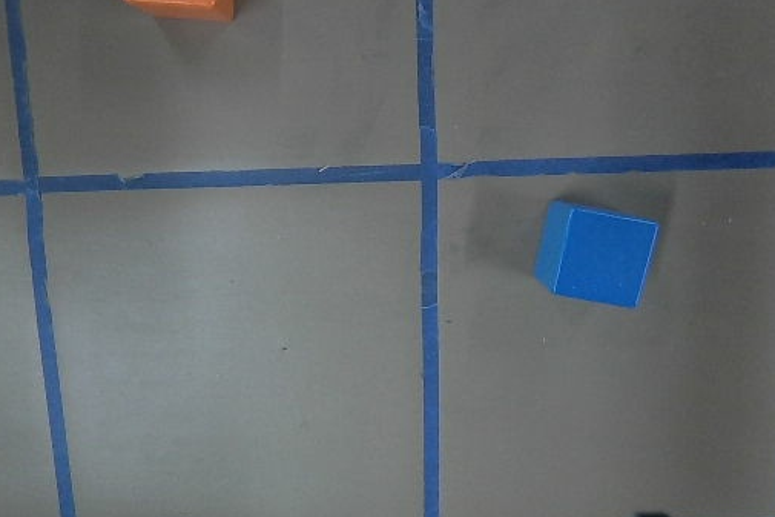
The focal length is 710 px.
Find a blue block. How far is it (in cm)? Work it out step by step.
Position in the image: (594, 252)
Opposite edges: (542, 242), (648, 267)
Size in pixels = √((648 − 542)² + (267 − 242)²) = 109 px
Physical size ≈ 6.0 cm
Depth = focal length × physical size / size in pixels = 710 × 6.0 / 109 = 39.1 cm
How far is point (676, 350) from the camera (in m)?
0.45
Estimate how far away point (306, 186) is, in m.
0.44
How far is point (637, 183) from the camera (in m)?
0.43
